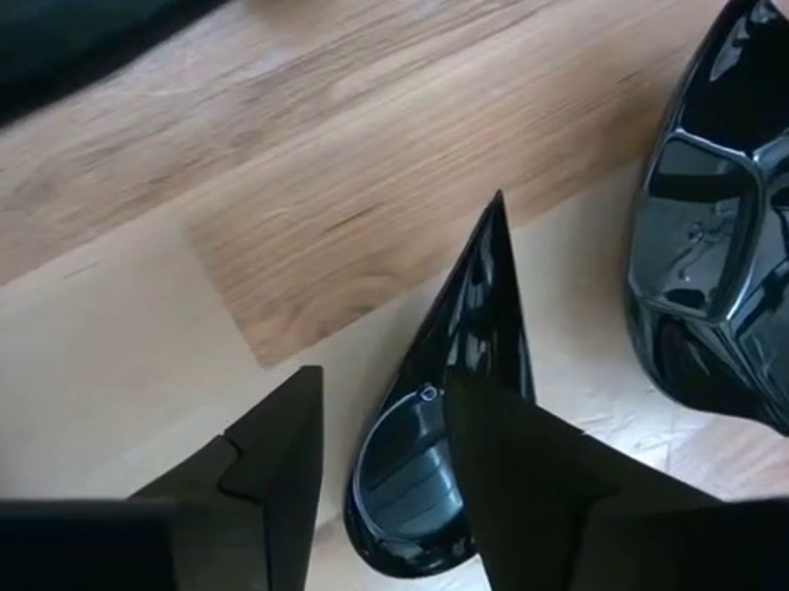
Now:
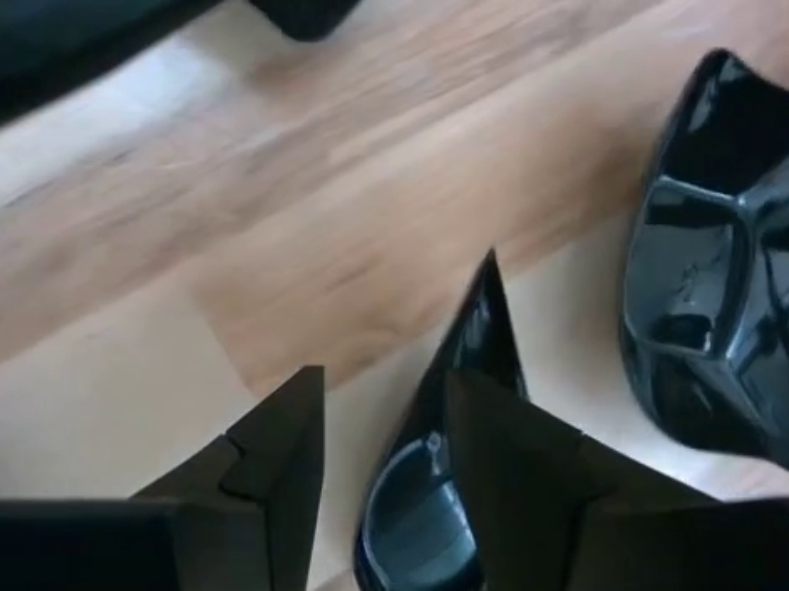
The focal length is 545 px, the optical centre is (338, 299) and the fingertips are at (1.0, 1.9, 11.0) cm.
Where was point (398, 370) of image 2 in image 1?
[395, 317]
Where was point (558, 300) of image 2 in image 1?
[564, 253]
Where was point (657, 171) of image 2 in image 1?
[674, 121]
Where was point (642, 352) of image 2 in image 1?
[644, 312]
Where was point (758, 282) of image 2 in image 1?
[766, 240]
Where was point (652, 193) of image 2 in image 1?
[664, 146]
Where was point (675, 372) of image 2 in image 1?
[676, 332]
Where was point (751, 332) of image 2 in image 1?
[754, 291]
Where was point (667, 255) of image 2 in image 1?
[675, 212]
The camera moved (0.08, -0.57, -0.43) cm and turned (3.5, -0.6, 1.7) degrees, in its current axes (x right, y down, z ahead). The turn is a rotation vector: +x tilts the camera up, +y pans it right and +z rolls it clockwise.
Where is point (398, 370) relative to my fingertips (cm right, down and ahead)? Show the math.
Match in image 1: (395, 317)
Lens distortion: small
With the camera's turn undone = (395, 317) rotated by (-3.5, 0.6, -1.7) degrees = (402, 349)
Parallax in y = 349 - 370 = -21 px
Pixels from centre = 349 - 299 = 50 px
Depth = (focal length * move down - pixels from centre * move ahead) / parallax = (545 * (-0.57) - 50 * (-0.43)) / (-21) = (-310.65 - (-21.5)) / (-21) = -289.15 / (-21) = 13.8 cm
Right of the camera = (x - centre x) * depth / focal length = (398 - 338) * 13.8 / 545 = 1.5 cm
Down from the camera = (y - centre y) * depth / focal length = (370 - 299) * 13.8 / 545 = 1.8 cm
From the fingertips = (right, down, depth) - fingertips = (1.5, 1.8, 13.8) - (1.0, 1.9, 11.0) = (0.5, -0.1, 2.8) cm
Between the fingers? no
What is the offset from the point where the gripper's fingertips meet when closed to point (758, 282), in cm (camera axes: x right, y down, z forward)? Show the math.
Match in image 1: (766, 240)
Lens distortion: small
With the camera's turn undone = (766, 240) rotated by (-3.5, 0.6, -1.7) degrees = (771, 260)
Parallax in y = 260 - 282 = -22 px
Pixels from centre = 260 - 299 = -39 px
Depth = (focal length * move down - pixels from centre * move ahead) / parallax = (545 * (-0.57) - (-39) * (-0.43)) / (-22) = (-310.65 - 16.77) / (-22) = -327.42 / (-22) = 14.9 cm
Right of the camera = (x - centre x) * depth / focal length = (758 - 338) * 14.9 / 545 = 11.5 cm
Down from the camera = (y - centre y) * depth / focal length = (282 - 299) * 14.9 / 545 = -0.5 cm
From the fingertips = (right, down, depth) - fingertips = (11.5, -0.5, 14.9) - (1.0, 1.9, 11.0) = (10.5, -2.4, 3.9) cm
Between the fingers? no
